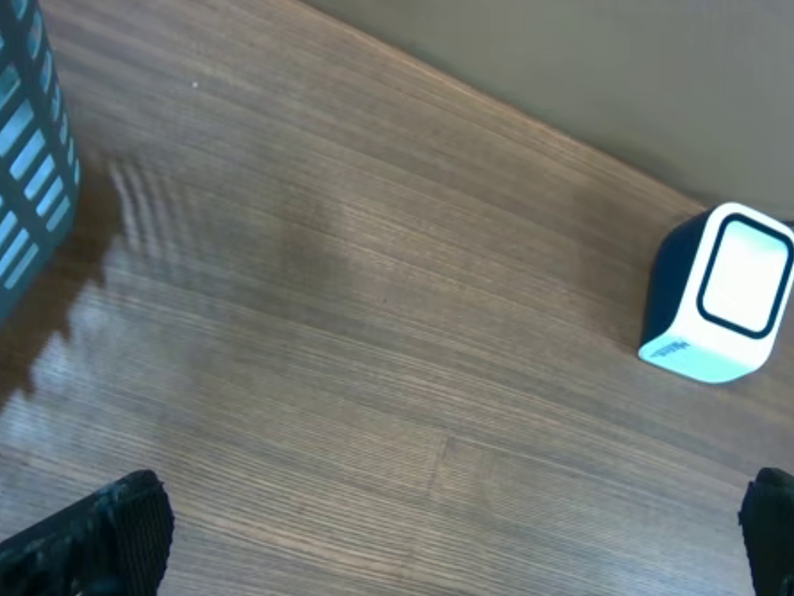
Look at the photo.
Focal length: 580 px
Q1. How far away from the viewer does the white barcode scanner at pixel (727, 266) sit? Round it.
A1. 43 centimeters

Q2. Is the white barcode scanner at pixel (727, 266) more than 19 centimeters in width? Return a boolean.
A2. false

